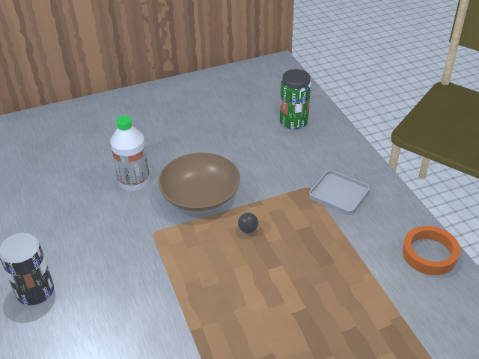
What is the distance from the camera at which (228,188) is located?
1.28 m

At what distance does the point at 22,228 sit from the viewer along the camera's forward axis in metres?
1.22

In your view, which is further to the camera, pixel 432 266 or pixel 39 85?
pixel 39 85

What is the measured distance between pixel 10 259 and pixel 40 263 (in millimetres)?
51

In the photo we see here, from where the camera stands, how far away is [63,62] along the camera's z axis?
1.48 meters

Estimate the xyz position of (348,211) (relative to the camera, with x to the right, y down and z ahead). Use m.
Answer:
(0.213, 0.062, 1.230)

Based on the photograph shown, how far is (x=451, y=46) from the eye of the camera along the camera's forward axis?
2167mm

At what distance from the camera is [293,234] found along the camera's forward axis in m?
1.20

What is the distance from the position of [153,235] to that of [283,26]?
72.9 cm

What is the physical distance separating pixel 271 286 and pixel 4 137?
734mm

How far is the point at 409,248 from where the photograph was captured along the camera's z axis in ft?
3.73

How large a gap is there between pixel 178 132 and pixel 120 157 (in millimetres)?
230

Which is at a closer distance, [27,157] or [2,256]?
[2,256]

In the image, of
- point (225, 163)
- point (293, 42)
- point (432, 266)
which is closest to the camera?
point (432, 266)

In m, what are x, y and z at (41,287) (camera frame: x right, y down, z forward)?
(-0.337, 0.184, 1.066)

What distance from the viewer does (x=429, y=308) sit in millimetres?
1070

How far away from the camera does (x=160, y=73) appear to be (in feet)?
5.24
